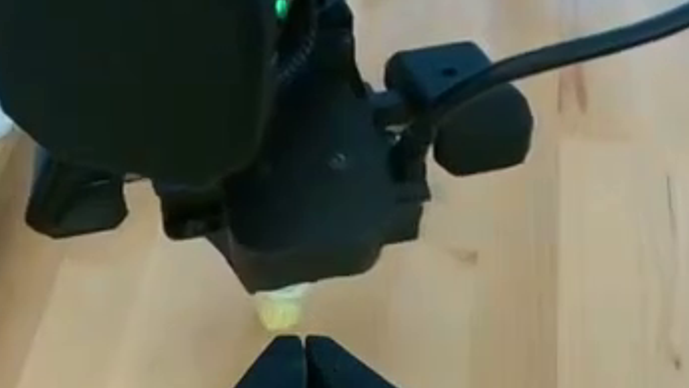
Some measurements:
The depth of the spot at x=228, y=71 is 122 millimetres.
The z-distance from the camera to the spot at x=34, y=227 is 216 millimetres.
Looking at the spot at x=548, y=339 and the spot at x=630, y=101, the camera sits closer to the spot at x=548, y=339.
